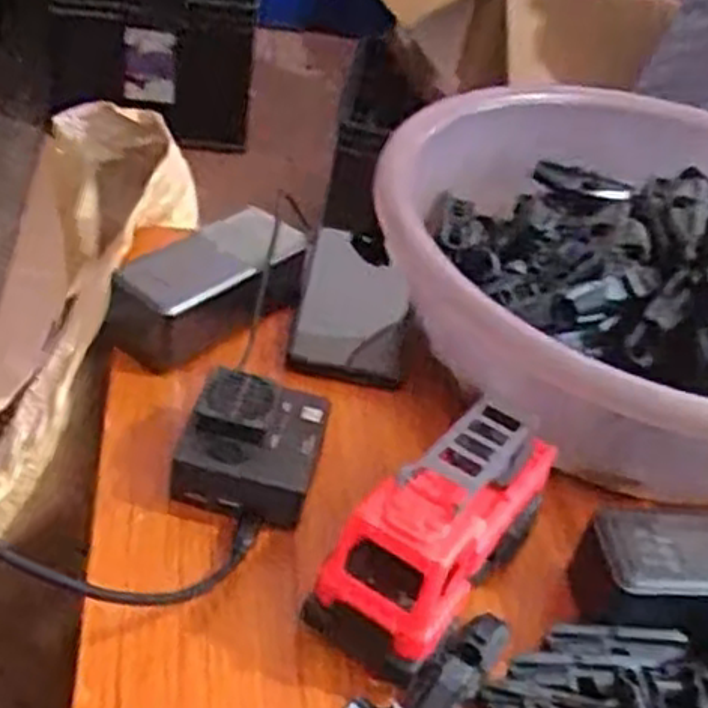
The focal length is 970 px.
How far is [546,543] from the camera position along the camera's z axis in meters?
0.540

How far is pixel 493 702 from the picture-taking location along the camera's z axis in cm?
43.7

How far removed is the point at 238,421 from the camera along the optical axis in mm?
513

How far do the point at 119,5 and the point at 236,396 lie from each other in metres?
1.936

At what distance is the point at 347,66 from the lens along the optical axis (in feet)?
8.927

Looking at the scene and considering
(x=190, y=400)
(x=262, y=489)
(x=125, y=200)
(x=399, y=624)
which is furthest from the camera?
(x=125, y=200)

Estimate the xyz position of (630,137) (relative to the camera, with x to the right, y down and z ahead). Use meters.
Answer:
(0.210, -0.164, 0.748)

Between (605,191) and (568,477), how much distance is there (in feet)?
0.781

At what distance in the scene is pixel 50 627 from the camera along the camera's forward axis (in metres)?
0.822

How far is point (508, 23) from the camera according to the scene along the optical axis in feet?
5.473

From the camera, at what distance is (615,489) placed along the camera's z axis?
0.549 m

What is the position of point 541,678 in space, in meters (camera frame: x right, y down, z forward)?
(0.086, 0.149, 0.442)

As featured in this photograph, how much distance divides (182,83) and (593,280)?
212.2cm

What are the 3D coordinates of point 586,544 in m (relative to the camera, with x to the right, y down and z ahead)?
(0.116, 0.095, 0.483)

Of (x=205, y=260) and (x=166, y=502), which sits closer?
(x=166, y=502)

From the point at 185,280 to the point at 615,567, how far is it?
11.90 inches

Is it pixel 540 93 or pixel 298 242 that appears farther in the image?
pixel 540 93

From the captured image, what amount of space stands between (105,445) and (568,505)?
267mm

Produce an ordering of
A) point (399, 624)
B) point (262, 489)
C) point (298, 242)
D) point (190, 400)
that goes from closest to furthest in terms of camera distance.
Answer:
point (399, 624) → point (262, 489) → point (190, 400) → point (298, 242)

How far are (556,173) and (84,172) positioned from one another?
36.3 centimetres

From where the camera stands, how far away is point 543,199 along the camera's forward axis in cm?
72.2

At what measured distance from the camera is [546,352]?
473mm
